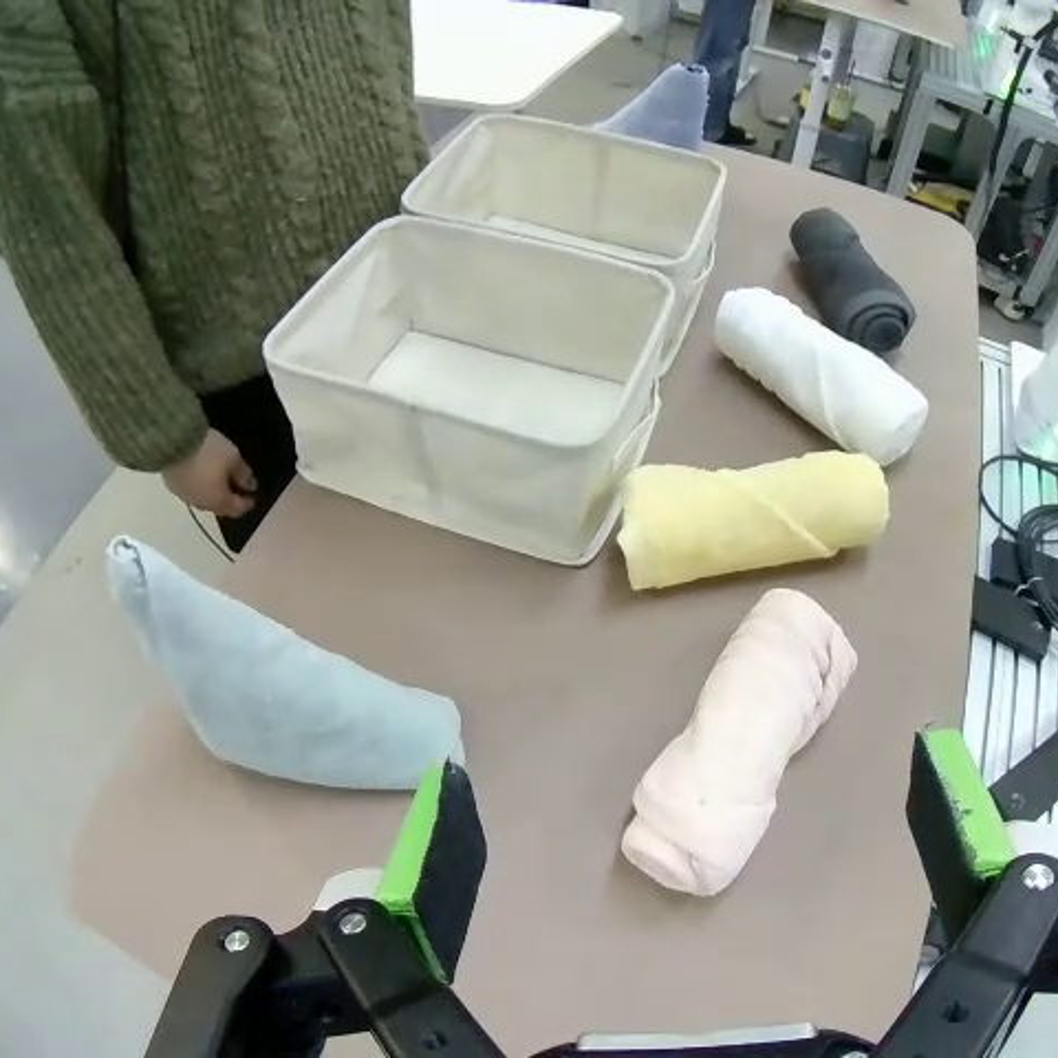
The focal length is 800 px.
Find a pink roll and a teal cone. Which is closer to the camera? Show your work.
Pink roll: pixel (741, 741), depth: about 47.8 cm
Teal cone: pixel (270, 695), depth: about 43.2 cm
Comparison: 43.2 < 47.8
Closer: teal cone
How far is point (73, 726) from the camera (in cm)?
135.5
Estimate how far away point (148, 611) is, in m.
0.384
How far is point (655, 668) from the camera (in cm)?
59.1
